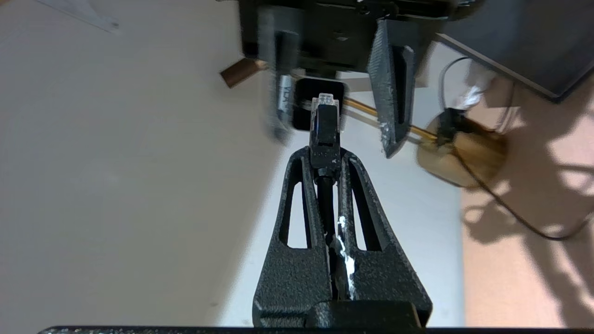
Checking the spot at pixel <233, 198> against the spot at pixel <432, 208>, the farther from the camera turns out to be the spot at pixel <432, 208>.
The camera sees the spot at pixel <524, 69> at a depth of 0.469 m.
The spot at pixel <133, 114> appears at a camera distance of 0.522 m.
